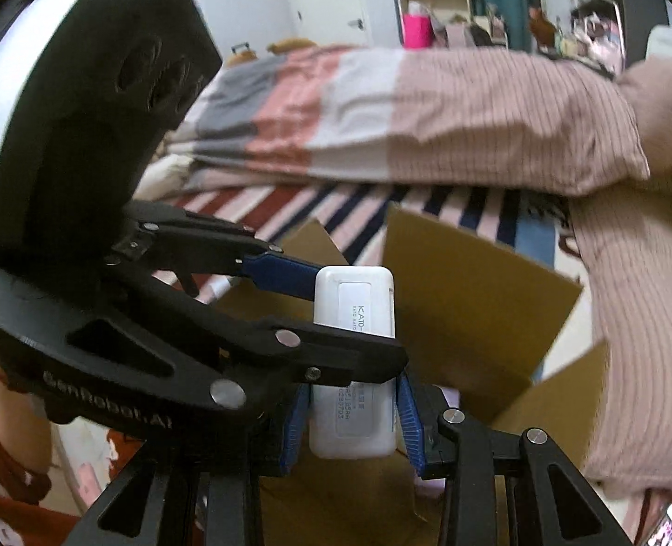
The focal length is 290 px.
What's the straight distance from pixel (451, 90) over to pixel (356, 276)? Report lengths in cm.
45.2
Would you say pixel (356, 276) or pixel (471, 175) is farther from the camera?
pixel (471, 175)
Camera distance of pixel (399, 283)? Report lengths in cm.
19.6
